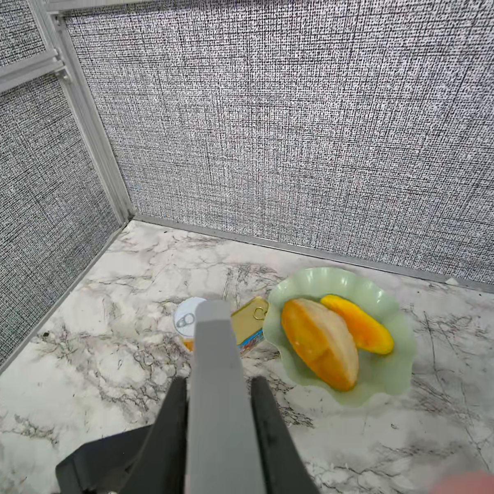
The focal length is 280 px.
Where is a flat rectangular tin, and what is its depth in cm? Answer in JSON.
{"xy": [247, 320], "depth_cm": 48.1}
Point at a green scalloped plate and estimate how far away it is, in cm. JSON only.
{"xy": [392, 363], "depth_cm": 42.4}
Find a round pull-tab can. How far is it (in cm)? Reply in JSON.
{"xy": [187, 319], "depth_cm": 48.1}
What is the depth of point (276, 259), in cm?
63.6
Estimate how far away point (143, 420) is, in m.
0.437
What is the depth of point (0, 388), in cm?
49.4
